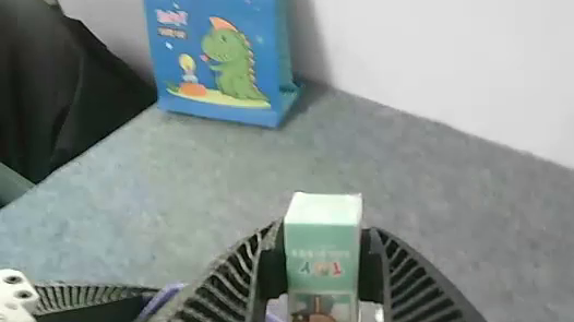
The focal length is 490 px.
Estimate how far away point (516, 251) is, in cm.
46.6
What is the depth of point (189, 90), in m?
0.674
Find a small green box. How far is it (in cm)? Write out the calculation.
Pixel: (322, 260)
Edges: (288, 305), (357, 307)
Size in pixels = sqrt((357 - 288)^2 + (307 - 305)^2) = 69 px
True size: about 1.8 cm
Depth = focal length * true size / size in pixels = 490 * 1.8 / 69 = 12.8 cm
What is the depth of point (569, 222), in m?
0.484
